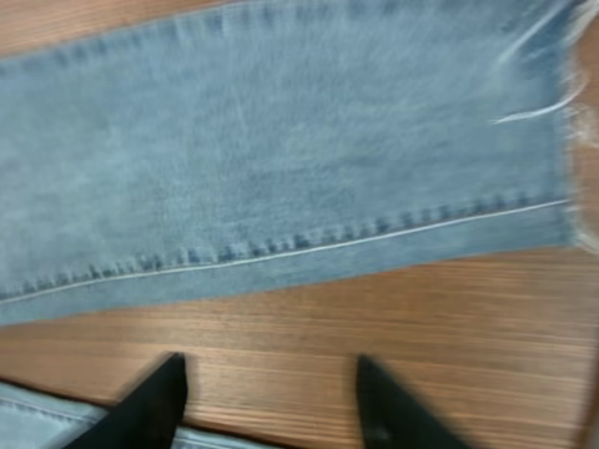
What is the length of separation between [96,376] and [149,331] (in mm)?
65

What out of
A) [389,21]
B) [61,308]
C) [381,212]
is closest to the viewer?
[389,21]

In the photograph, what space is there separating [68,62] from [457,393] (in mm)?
309

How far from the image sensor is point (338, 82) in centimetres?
21.6

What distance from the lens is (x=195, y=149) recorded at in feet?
0.777

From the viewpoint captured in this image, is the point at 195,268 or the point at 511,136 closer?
the point at 511,136

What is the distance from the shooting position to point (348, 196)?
230 mm

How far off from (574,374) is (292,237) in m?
0.174

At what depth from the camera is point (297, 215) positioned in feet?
0.779

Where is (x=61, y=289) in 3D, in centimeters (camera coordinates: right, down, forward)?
(-17.1, 4.7, 27.8)

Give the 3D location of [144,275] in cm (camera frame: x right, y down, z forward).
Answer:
(-10.4, 3.4, 26.4)

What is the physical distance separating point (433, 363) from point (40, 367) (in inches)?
11.36

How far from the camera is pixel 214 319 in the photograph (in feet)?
0.865

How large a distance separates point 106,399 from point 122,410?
28.3cm

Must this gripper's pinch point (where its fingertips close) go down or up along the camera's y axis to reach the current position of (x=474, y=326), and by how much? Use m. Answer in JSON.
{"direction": "down", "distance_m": 0.023}

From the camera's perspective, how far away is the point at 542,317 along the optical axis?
0.752ft

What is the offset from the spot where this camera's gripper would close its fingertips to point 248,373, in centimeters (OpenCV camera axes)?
(-2.7, 6.5, 17.4)

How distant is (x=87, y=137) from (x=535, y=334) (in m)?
0.289

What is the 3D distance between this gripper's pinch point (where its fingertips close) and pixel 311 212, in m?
0.147

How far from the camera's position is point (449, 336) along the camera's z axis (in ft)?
0.788

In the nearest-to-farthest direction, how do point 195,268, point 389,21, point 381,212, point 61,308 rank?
point 389,21
point 381,212
point 195,268
point 61,308

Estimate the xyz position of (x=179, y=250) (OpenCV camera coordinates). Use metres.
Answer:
(-0.077, 0.016, 0.255)

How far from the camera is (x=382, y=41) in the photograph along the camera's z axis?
0.682ft

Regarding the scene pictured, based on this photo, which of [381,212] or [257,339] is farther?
[257,339]

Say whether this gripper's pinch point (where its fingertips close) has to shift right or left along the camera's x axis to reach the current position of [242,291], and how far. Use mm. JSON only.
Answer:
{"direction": "left", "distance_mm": 29}

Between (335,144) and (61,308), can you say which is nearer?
(335,144)

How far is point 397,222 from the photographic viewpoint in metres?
0.229
